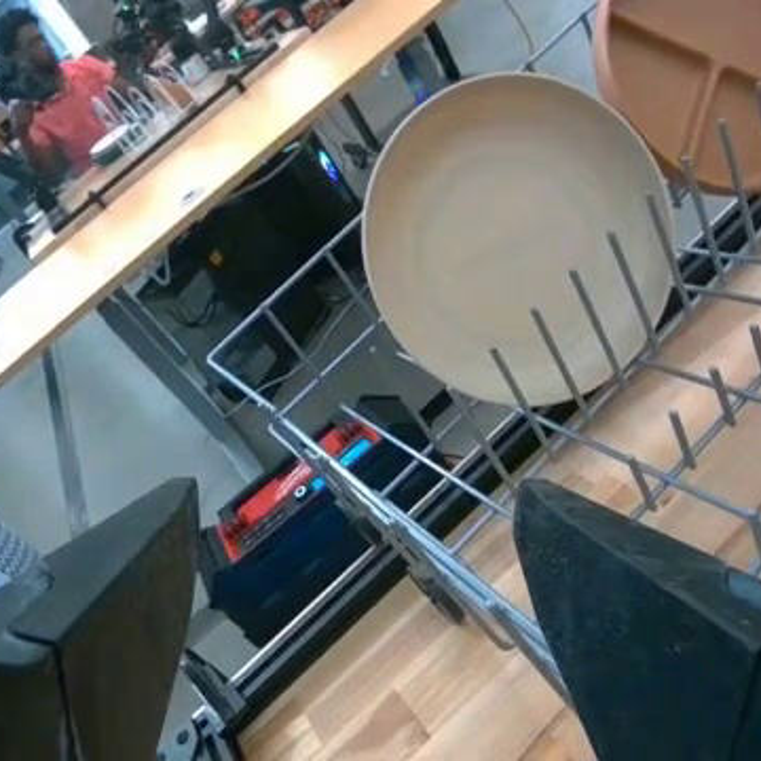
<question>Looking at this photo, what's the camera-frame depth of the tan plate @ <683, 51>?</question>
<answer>43.3 cm</answer>
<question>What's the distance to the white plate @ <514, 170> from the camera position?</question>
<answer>40.7 cm</answer>
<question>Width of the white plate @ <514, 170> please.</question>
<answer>17.4 cm</answer>
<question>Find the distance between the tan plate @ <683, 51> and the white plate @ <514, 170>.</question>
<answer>14.8 cm</answer>
